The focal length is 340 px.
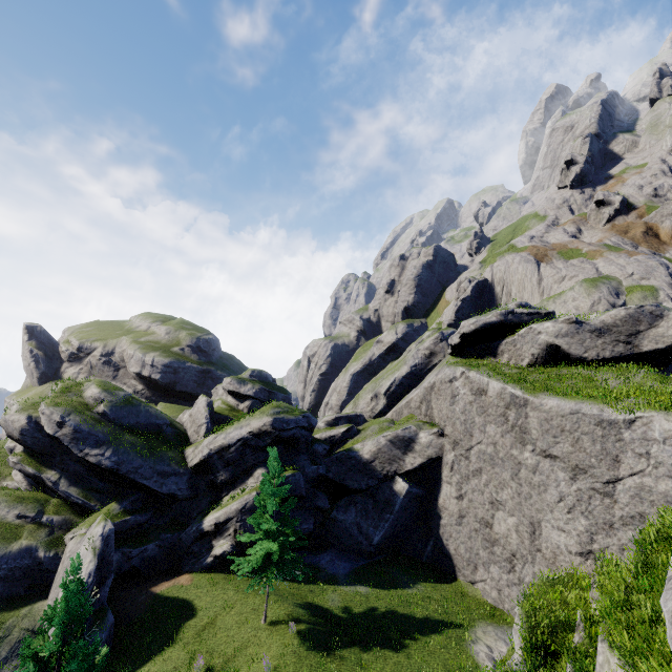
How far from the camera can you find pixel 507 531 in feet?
80.7

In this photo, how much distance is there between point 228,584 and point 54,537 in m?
14.4

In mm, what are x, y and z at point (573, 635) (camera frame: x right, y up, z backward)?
(10374, -13076, -14656)

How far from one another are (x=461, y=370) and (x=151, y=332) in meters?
56.9

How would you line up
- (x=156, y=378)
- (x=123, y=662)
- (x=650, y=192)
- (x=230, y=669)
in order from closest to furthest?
(x=230, y=669) → (x=123, y=662) → (x=156, y=378) → (x=650, y=192)

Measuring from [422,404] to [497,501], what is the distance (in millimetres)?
11478

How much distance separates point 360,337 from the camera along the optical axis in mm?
76812

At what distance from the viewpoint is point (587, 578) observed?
17688mm

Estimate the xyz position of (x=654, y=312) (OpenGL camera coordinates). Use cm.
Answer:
(2636, 195, -2780)

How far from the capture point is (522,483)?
23125 mm

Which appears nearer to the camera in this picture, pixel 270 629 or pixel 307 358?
pixel 270 629

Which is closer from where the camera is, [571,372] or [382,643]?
[382,643]

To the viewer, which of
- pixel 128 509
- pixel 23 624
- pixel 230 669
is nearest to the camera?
pixel 230 669

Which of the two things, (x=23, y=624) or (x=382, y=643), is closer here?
(x=382, y=643)

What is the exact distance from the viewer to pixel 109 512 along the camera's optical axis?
27.5m

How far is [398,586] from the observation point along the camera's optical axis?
26.9 metres

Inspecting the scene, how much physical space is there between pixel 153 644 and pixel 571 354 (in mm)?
36330

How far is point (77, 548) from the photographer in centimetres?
2388

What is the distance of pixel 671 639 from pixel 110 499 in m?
36.1

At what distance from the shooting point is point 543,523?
21.6 m

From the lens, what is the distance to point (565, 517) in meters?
20.4

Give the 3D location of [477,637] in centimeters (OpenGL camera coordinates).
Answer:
(902, -1927, -2145)

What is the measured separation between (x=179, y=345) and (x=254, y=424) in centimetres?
3684
